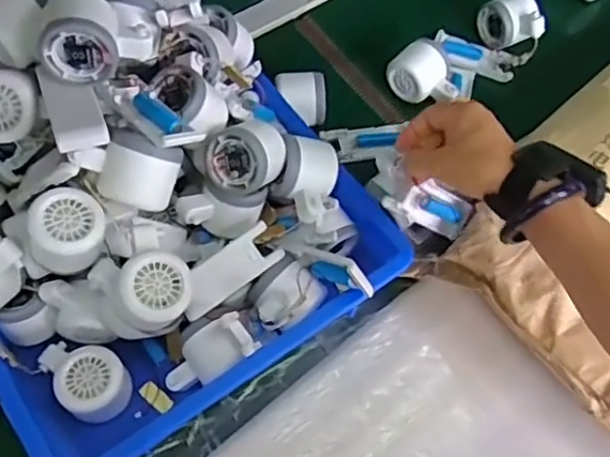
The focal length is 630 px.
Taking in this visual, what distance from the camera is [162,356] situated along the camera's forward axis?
1.922ft

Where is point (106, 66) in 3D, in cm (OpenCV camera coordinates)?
(-15.8, -12.8, 50.6)

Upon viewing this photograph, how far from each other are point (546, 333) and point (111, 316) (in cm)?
38.7

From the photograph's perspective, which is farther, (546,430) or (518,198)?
(546,430)

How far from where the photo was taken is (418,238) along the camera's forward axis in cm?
65.8

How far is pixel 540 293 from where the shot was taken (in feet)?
1.861

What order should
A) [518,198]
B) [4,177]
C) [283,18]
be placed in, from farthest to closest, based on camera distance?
[283,18]
[4,177]
[518,198]

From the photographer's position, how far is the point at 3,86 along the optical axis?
509 mm

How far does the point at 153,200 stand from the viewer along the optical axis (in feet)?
1.661

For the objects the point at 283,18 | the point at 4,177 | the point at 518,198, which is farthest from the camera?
the point at 283,18

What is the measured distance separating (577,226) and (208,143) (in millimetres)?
304

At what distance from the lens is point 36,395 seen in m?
0.534

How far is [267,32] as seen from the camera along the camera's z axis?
0.804 m

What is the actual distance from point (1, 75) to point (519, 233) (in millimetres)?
427

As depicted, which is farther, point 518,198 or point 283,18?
point 283,18

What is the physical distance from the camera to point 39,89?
1.688 feet

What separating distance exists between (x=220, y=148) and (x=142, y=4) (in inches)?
5.70

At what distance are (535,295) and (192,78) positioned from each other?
35.9cm

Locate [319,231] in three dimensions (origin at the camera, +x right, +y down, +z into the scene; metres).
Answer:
(0.013, 0.004, 0.586)

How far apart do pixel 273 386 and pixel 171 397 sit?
9.3 centimetres

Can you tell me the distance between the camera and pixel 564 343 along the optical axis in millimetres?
561

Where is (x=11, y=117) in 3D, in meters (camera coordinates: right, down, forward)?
(-0.238, -0.090, 0.514)
